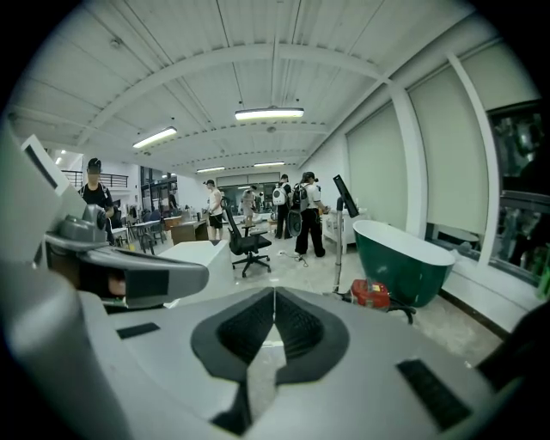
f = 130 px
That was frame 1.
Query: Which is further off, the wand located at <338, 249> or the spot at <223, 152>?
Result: the spot at <223, 152>
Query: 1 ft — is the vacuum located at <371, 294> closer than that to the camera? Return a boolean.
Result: false
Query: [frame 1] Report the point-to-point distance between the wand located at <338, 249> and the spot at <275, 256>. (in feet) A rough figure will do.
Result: about 6 ft
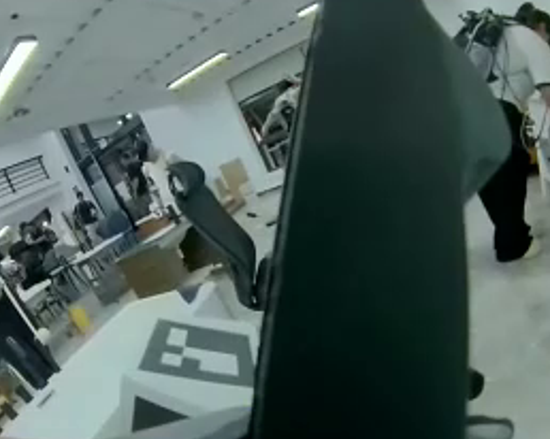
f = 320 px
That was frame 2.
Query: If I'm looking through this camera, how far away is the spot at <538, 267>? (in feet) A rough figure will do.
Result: about 4 ft
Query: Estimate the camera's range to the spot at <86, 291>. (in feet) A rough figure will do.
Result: about 15 ft
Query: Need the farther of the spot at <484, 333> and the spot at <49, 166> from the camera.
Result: the spot at <49, 166>
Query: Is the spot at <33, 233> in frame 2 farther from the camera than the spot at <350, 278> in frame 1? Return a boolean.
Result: true
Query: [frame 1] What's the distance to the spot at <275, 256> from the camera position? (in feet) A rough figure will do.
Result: about 8 ft
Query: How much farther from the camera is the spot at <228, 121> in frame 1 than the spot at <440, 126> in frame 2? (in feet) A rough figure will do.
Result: 7 ft
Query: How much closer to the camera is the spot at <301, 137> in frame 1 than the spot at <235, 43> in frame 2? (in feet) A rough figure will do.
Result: 3 ft
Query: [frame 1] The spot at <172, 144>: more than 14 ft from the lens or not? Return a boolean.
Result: false
